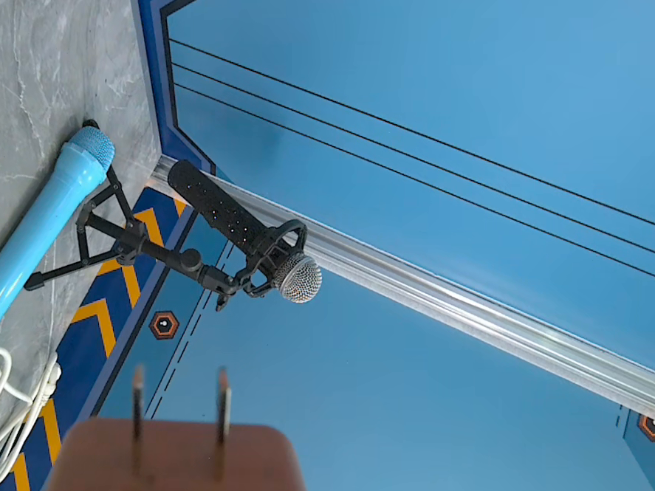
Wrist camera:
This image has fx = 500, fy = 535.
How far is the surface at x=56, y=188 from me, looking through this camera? Somewhere near 417 mm.
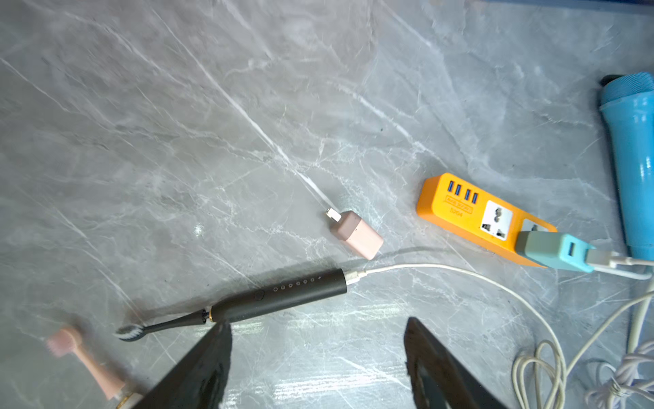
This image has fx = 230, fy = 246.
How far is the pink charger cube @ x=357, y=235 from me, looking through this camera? Somewhere near 225 mm.
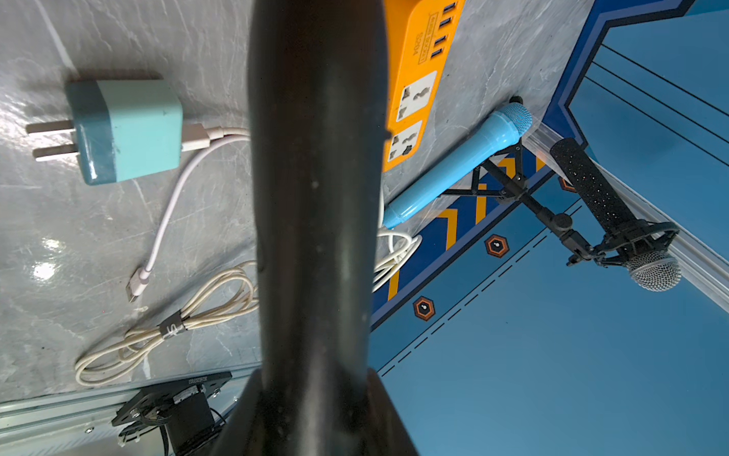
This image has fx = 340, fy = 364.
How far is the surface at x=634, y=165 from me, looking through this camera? Somewhere near 675 mm.
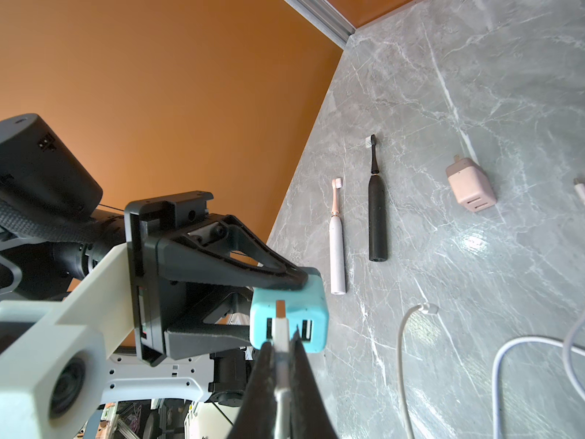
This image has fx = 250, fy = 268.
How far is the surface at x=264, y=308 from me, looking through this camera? Somewhere near 125 mm.
